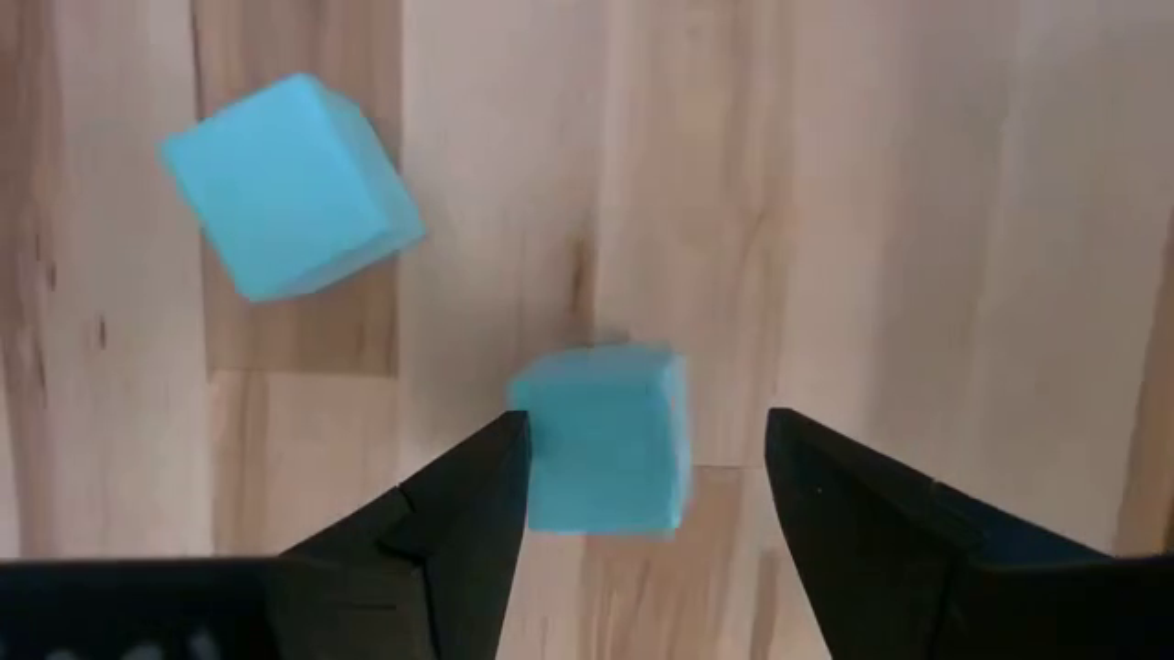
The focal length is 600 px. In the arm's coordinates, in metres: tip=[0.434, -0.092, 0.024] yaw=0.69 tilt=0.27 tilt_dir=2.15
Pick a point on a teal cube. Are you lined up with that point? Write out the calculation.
Teal cube: pixel (598, 440)
Spot straight below the gripper: (655, 431)
Offset right in the image: about -0.010 m
Offset up in the image: about -0.002 m
Image right, in the arm's axes = (cos(yaw), sin(yaw)) = (cos(0.69), sin(0.69)) = (0.771, 0.637)
Image up, in the arm's axes = (-sin(yaw), cos(yaw)) = (-0.637, 0.771)
Move = offset right * image right + offset up * image up = -0.010 * (0.771, 0.637) + (-0.002) * (-0.637, 0.771) = (-0.006, -0.008) m
Target = tip + move = (0.434, -0.092) + (-0.006, -0.008) = (0.428, -0.100) m
Distance to move = sqrt((-0.006)^2 + (-0.008)^2) = 0.010 m
Lined up (within 0.02 m)? 0.010 < 0.02, so yes
